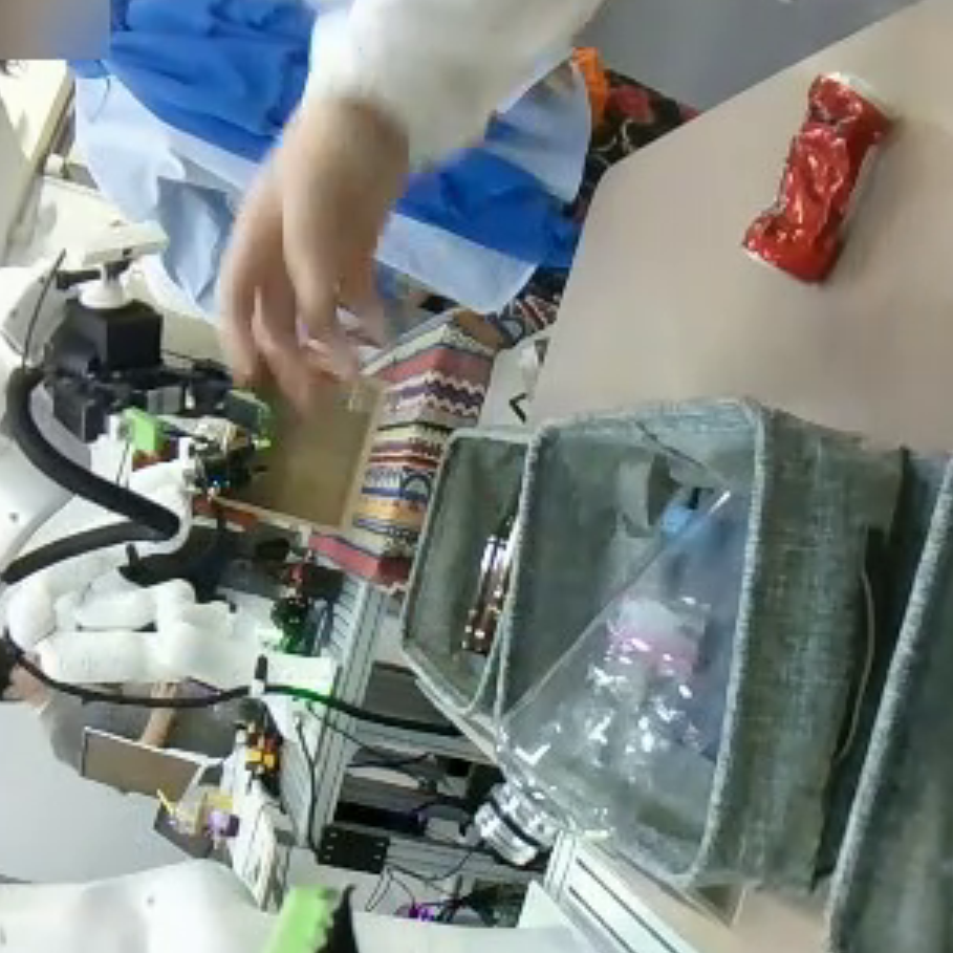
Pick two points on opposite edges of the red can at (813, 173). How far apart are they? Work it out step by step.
True size ≈ 4.5 cm
Opposite edges: (788, 162), (857, 193)
Size in the image = √((857 − 788)² + (193 − 162)²) = 76 px
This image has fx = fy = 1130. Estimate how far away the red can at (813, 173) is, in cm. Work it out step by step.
Depth = focal length × true size ÷ size in the image = 1130 × 4.5 ÷ 76 = 66.9 cm
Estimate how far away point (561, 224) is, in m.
1.256
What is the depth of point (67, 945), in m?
0.854
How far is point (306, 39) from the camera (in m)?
1.111
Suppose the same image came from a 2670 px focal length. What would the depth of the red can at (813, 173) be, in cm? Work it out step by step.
Depth = focal length × true size ÷ size in the image = 2670 × 4.5 ÷ 76 = 158.1 cm
